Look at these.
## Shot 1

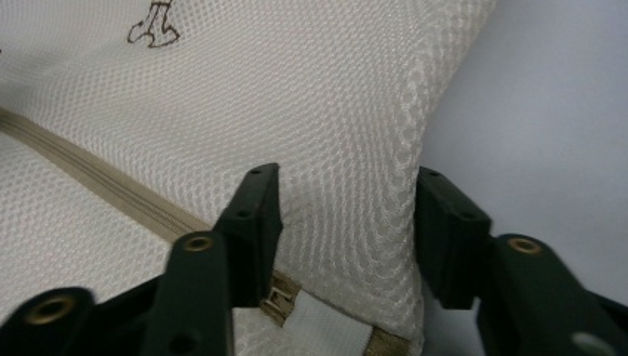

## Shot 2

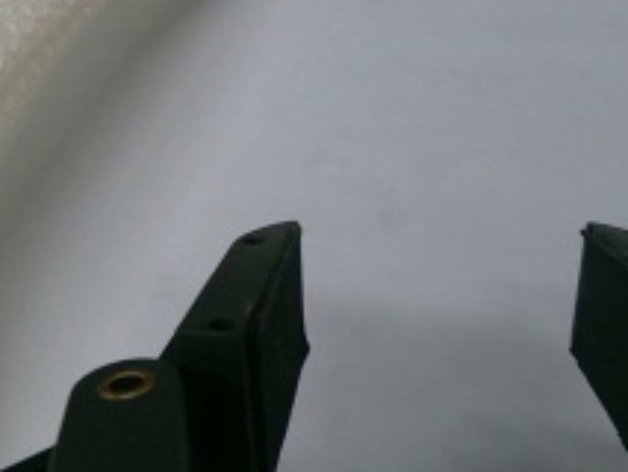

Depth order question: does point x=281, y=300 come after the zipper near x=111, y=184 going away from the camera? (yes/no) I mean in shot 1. no
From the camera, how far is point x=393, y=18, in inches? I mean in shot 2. Depth: 8.5 inches.
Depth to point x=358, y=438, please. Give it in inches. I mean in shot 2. About 5.0 inches.
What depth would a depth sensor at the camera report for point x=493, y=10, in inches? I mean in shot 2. Somewhere near 8.2 inches.
